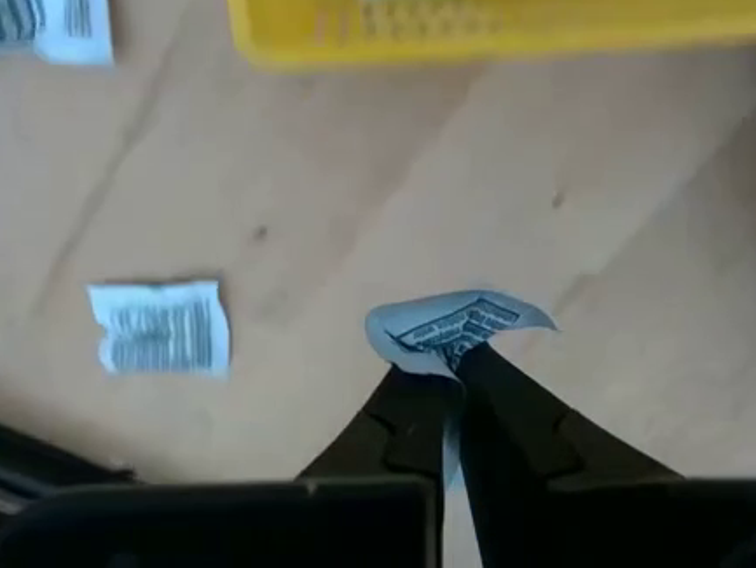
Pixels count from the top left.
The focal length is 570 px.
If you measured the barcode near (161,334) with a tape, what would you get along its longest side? I'd put the barcode near (161,334) at 3.9 centimetres.
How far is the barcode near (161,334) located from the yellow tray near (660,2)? Best guess: 21.2 centimetres.
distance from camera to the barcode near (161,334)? Close to 22.9 centimetres.
